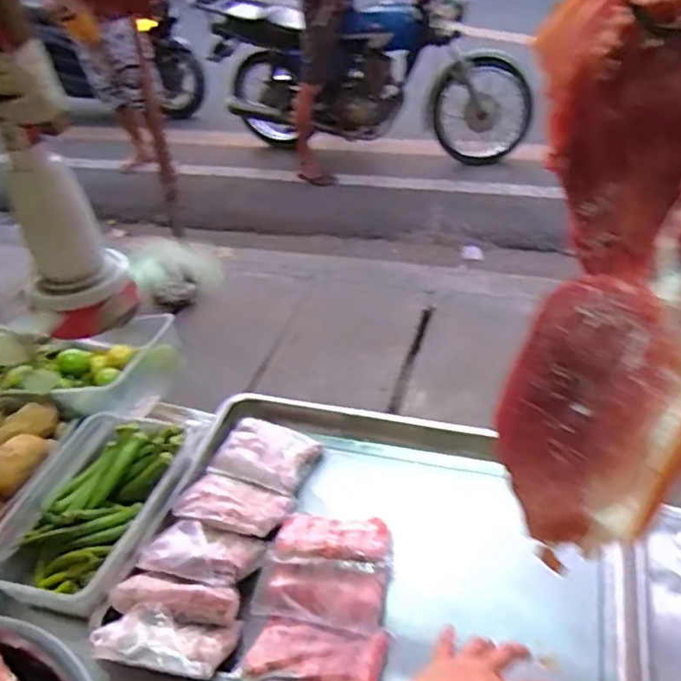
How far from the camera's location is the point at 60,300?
0.496 meters

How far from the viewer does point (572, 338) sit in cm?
25.7

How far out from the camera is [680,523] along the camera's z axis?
2.427 ft

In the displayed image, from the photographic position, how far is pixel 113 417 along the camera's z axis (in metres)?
0.889

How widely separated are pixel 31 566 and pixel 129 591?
0.600 feet

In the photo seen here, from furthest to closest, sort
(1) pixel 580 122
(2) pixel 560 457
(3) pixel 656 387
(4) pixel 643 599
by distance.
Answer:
(4) pixel 643 599 → (1) pixel 580 122 → (2) pixel 560 457 → (3) pixel 656 387

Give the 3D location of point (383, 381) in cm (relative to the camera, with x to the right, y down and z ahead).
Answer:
(14.2, 13.3, 201.2)

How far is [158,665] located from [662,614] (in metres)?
0.533

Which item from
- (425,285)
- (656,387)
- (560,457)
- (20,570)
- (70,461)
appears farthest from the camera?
(425,285)

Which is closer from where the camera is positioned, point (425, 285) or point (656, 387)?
point (656, 387)

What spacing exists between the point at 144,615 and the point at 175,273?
1.814m

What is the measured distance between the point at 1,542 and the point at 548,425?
70.0cm

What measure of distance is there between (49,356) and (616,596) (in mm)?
824

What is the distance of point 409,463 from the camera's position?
0.889m

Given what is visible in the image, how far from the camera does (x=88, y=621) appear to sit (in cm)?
70.2

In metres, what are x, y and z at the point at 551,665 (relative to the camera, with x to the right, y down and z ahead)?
(0.219, 0.336, 0.625)

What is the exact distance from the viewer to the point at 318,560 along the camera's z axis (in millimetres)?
689

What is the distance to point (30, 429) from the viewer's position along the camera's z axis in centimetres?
82.4

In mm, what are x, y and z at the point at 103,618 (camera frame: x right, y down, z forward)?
(-257, 302, 687)

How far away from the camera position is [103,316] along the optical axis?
492 mm

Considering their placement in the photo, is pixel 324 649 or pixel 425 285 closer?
pixel 324 649

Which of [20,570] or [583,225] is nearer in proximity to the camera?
[583,225]

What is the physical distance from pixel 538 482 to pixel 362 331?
196.1 cm
